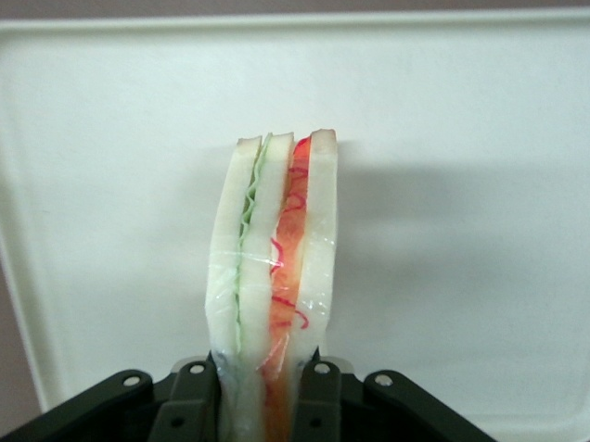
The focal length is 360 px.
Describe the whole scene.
A sandwich in clear wrapping is held between two black gripper jaws at the bottom of the view. It has white bread with green and orange-red layers of filling. Behind it is a large, pale, empty-looking tray with a raised rim, and a strip of greyish-brown surface shows beyond its edge.

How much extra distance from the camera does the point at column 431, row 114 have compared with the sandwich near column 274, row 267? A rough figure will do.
7 centimetres

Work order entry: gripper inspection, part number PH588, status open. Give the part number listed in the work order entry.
The part number listed is PH588.

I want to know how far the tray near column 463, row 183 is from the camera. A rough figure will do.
20 centimetres

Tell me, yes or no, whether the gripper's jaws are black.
Yes, the gripper's jaws are black.

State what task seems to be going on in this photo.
A gripper seems to be picking up or placing a wrapped sandwich over a tray.

